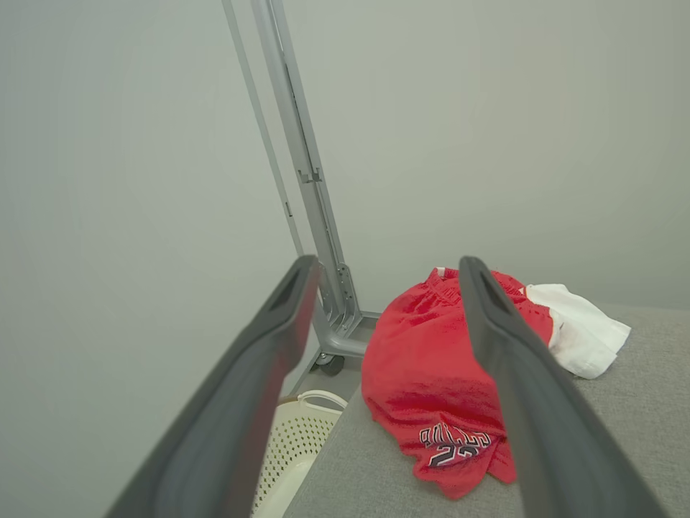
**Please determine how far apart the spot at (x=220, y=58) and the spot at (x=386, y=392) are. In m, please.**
In the real scene, the spot at (x=220, y=58) and the spot at (x=386, y=392) are separated by 0.575 m, point to point.

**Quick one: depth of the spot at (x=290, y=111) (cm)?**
Relative to the camera, the spot at (x=290, y=111) sits at a depth of 73.6 cm.

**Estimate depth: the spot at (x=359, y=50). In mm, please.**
The spot at (x=359, y=50) is at a depth of 640 mm.

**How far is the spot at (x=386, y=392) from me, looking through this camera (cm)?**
The spot at (x=386, y=392) appears at a camera distance of 31.0 cm.

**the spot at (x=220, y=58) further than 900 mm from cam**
no

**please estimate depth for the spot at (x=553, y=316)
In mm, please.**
The spot at (x=553, y=316) lies at roughly 344 mm from the camera.

